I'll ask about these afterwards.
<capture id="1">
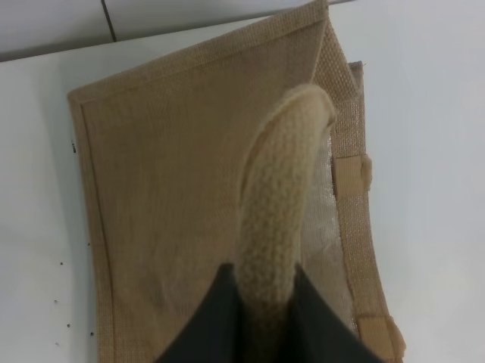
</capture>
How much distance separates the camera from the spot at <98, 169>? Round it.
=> 44 centimetres.
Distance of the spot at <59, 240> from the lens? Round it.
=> 46 centimetres.
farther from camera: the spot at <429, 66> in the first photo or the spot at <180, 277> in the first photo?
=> The spot at <429, 66> in the first photo.
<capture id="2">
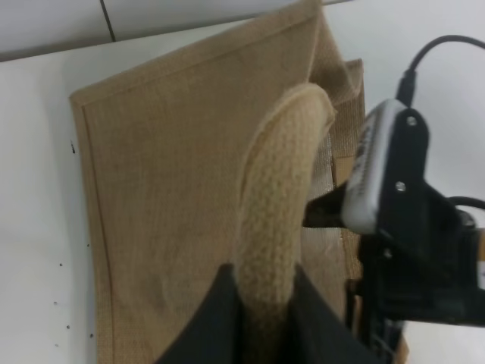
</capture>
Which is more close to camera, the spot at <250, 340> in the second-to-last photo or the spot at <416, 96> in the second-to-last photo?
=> The spot at <250, 340> in the second-to-last photo.
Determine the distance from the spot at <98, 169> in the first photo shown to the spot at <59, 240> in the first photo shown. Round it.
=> 9 centimetres.
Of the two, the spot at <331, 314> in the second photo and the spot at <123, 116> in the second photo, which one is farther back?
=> The spot at <123, 116> in the second photo.
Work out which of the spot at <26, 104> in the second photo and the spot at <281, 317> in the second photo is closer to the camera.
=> The spot at <281, 317> in the second photo.
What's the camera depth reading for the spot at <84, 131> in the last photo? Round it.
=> 45 centimetres.
